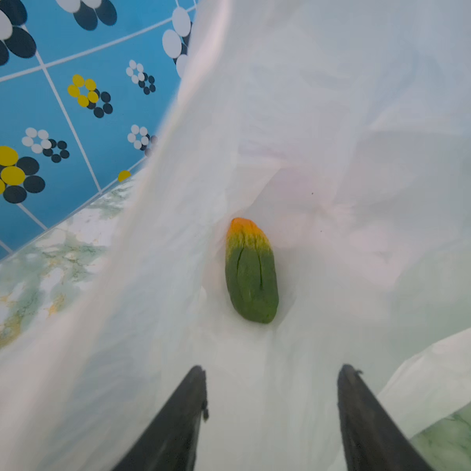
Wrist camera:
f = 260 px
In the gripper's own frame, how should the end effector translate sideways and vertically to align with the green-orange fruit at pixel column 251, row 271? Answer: 1.5 centimetres left; 6.6 centimetres down
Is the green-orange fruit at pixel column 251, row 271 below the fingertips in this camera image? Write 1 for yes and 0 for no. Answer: 0
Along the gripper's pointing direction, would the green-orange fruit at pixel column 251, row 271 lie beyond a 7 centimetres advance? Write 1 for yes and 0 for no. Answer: 1
